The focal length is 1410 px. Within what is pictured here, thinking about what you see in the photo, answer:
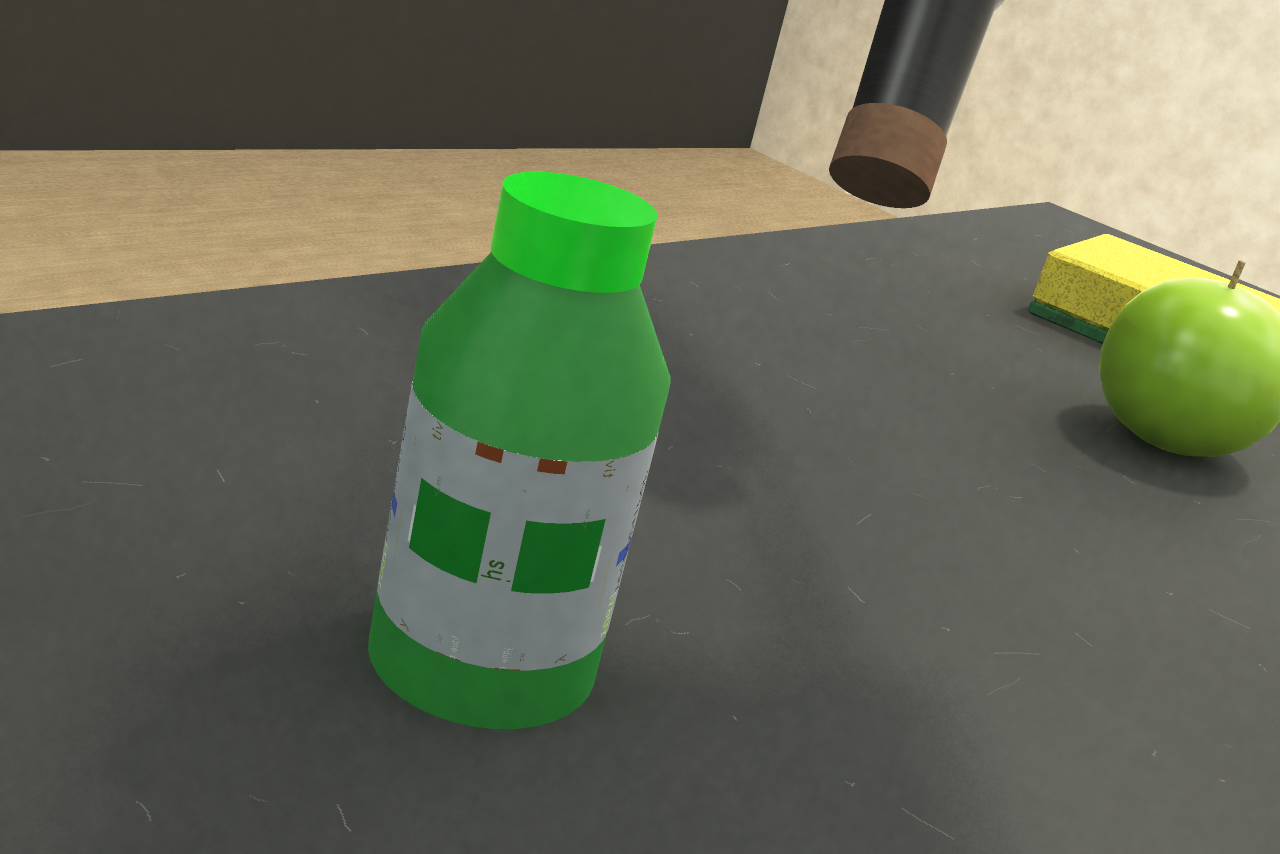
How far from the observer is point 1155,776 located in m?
0.329

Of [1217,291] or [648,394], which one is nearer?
[648,394]

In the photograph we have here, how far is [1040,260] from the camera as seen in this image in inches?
28.86

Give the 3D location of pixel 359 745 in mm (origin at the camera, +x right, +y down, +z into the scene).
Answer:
(-55, 62, 277)

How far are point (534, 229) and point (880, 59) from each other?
0.185 m

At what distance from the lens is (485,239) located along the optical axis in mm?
2782

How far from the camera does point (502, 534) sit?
0.271 metres

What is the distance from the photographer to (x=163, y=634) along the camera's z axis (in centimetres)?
29.4

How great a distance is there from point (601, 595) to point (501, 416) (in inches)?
1.94

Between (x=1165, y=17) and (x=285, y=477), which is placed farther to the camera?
(x=1165, y=17)

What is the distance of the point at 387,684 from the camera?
295mm

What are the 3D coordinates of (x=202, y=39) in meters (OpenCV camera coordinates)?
(-0.861, -0.763, 2.782)

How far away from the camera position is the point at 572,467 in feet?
0.874

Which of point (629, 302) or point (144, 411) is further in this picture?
point (144, 411)

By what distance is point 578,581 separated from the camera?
28.1 cm

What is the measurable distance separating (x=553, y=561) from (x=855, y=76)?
360.9cm

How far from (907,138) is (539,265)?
0.562 ft

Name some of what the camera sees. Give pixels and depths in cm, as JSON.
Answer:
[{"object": "bottle", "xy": [523, 462], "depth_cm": 26.4}]
